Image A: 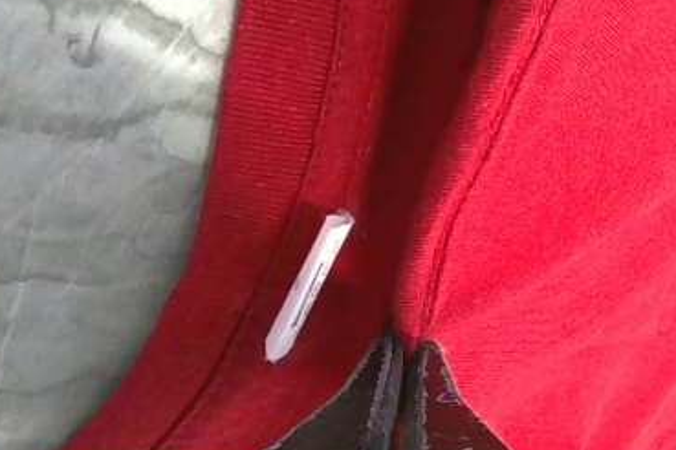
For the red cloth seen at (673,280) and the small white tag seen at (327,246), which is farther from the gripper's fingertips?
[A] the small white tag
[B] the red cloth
B
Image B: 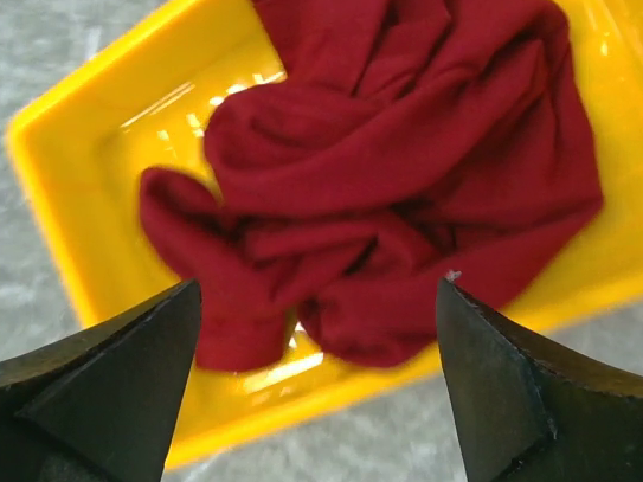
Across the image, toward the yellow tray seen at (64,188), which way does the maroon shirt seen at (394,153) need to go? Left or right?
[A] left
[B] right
A
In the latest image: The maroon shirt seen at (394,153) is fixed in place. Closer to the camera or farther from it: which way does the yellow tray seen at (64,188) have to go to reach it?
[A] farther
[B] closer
B
